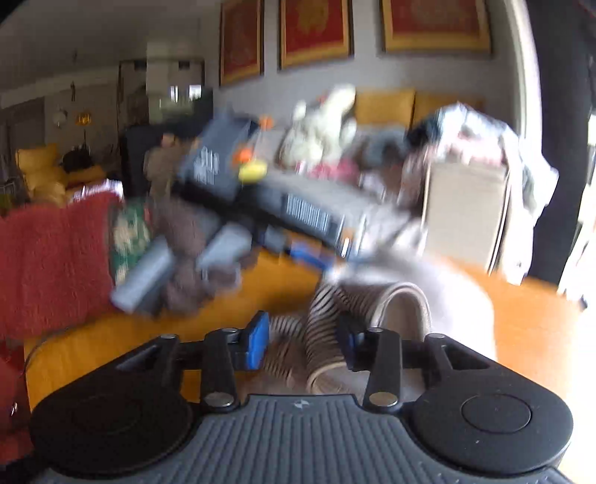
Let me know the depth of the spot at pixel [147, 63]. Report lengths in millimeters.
About 2120 millimeters
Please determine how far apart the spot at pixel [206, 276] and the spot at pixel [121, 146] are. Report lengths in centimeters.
About 265.9 centimeters
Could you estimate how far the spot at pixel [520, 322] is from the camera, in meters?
About 0.248 meters
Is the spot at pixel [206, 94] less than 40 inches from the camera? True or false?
False
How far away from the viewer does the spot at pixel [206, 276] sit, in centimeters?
About 19.3 centimeters
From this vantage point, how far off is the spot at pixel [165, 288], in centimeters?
About 18.8 centimeters
